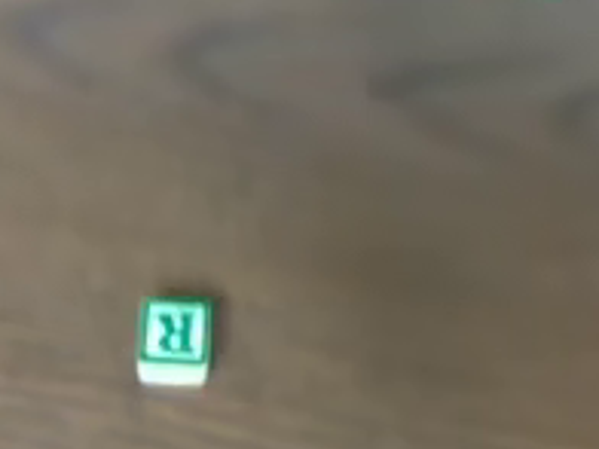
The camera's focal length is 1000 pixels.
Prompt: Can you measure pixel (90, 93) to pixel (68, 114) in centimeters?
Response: 1.6 centimeters

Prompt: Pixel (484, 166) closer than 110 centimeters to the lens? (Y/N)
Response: Y

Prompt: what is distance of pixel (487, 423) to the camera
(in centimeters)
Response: 45.8 centimeters

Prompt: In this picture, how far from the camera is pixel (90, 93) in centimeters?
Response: 50.2 centimeters

